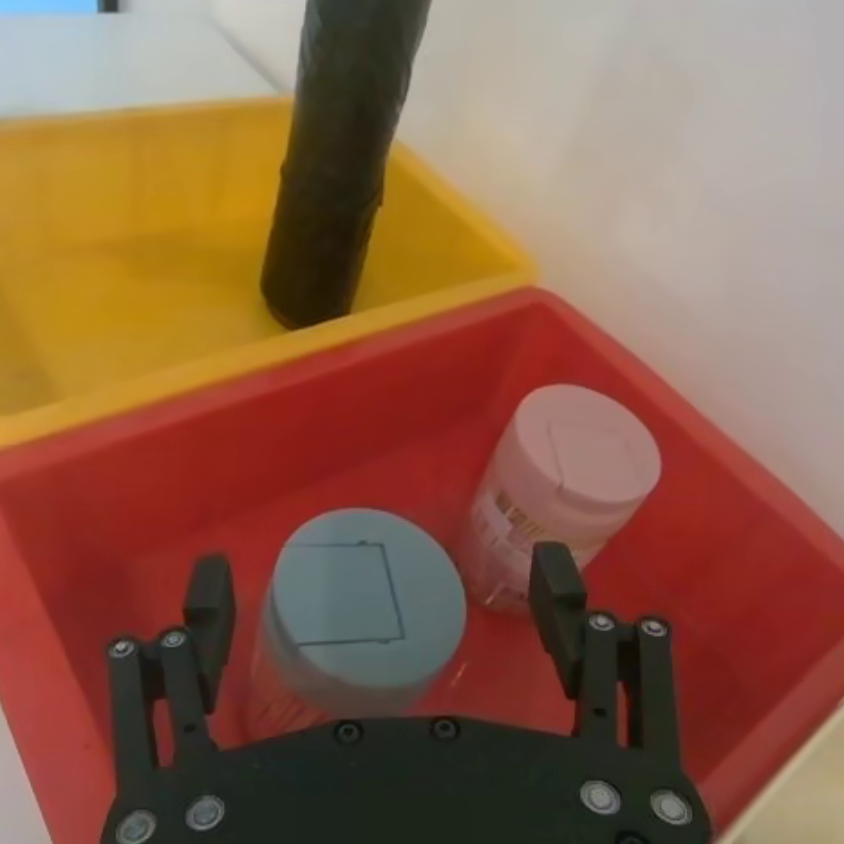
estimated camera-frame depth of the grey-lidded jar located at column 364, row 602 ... 17cm
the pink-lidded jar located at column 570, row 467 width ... 5cm
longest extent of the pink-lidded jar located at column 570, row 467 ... 9cm
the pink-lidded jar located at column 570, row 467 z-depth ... 22cm
